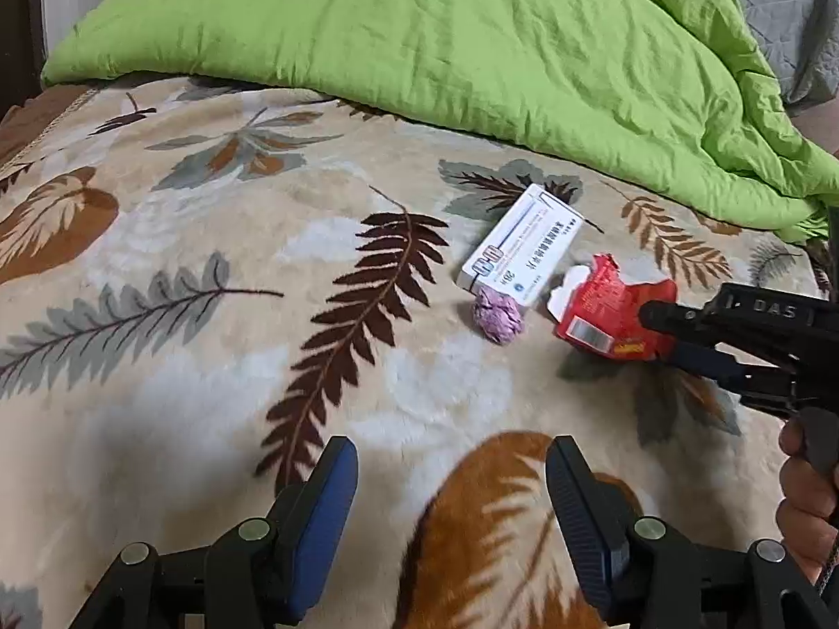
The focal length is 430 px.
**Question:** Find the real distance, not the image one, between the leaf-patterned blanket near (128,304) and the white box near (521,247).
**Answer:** It comes to 25.8 cm.

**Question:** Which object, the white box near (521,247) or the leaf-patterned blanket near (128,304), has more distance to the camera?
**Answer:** The white box is the farther one.

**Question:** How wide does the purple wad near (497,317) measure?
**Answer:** Probably around 3.2 cm.

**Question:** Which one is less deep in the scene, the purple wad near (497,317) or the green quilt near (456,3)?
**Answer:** The purple wad.

